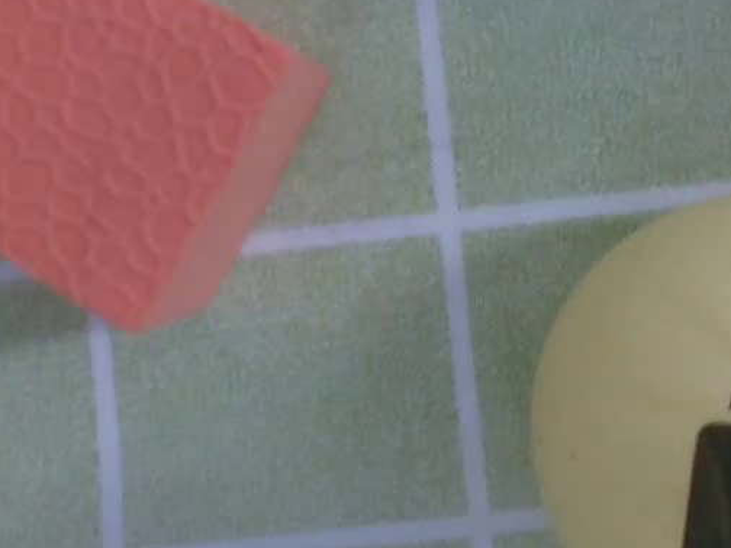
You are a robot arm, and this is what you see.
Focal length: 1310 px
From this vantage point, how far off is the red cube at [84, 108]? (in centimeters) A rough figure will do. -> 14 cm
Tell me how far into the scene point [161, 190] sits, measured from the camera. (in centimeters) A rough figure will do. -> 14 cm
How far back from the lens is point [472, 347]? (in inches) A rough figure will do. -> 7 in
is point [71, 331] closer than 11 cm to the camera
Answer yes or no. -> No
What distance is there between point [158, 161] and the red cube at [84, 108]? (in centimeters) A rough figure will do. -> 1 cm
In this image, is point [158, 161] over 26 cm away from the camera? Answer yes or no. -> No
